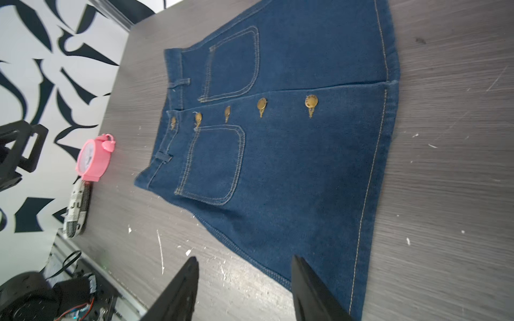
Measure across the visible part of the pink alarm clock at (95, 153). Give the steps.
Real size ~ 14.1 cm
Edge pixels: (85, 181), (103, 134)
Apparent size = sqrt((103 - 85)**2 + (181 - 134)**2) = 50 px
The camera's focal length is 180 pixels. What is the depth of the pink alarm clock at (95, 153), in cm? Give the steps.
Distance from the camera = focal length * real size / apparent size = 180 * 14.1 / 50 = 50.8 cm
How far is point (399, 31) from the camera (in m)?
0.227
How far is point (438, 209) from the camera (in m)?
0.176
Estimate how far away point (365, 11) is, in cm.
25.1
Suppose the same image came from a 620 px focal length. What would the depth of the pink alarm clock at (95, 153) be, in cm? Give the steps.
Distance from the camera = focal length * real size / apparent size = 620 * 14.1 / 50 = 174.8 cm
